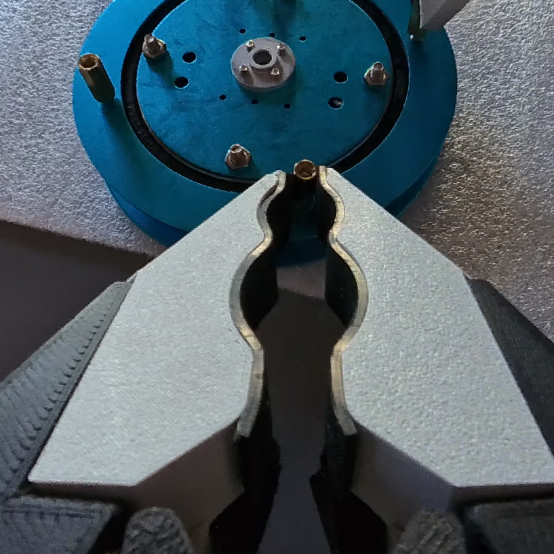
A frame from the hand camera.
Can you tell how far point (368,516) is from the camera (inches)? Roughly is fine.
6in
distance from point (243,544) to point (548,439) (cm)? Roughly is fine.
10cm
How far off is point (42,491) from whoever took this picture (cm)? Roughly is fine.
7cm
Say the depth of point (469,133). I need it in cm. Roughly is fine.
18cm
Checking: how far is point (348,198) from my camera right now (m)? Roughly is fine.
0.12m
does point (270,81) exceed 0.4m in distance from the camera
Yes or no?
no
